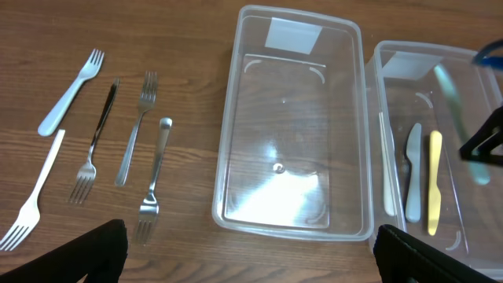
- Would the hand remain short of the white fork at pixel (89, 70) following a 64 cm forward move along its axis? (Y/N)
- N
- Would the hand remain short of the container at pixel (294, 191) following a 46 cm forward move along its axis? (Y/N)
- N
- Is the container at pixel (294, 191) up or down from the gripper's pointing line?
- Down
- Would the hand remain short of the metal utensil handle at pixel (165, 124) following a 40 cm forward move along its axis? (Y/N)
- N
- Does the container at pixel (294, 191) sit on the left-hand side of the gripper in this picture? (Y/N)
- N
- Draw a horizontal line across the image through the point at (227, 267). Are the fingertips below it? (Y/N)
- N
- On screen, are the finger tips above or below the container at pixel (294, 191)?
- Below
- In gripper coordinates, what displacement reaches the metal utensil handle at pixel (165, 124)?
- Left by 13.7 cm, down by 7.9 cm, forward by 30.2 cm
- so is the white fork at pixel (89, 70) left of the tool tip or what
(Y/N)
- Y
